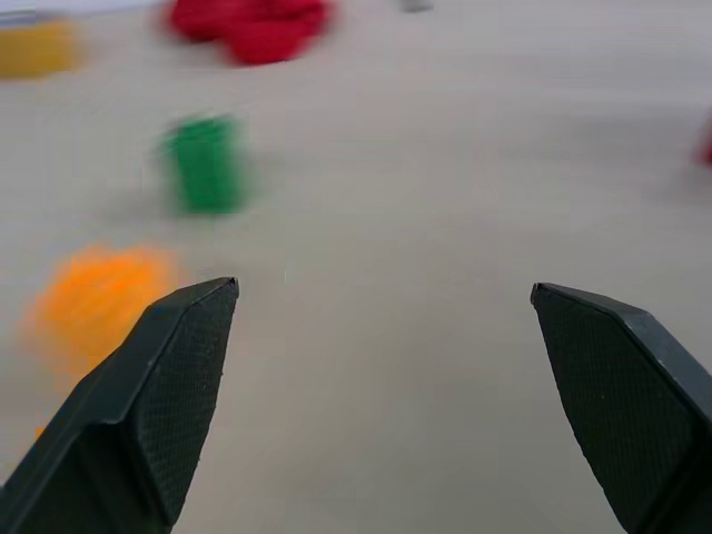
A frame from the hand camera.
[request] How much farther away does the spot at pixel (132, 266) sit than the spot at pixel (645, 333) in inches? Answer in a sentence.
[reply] Depth difference is 3.9 inches.
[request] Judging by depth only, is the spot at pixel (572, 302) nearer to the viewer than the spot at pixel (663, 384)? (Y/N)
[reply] N
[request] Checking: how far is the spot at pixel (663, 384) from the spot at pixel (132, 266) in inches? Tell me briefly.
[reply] Around 6.7 inches, point to point.
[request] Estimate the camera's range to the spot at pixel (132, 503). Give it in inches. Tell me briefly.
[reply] 2.4 inches from the camera.
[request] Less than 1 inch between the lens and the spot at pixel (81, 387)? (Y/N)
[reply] N
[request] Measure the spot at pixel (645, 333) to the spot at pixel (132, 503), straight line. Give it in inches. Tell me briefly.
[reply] Straight line: 3.2 inches.
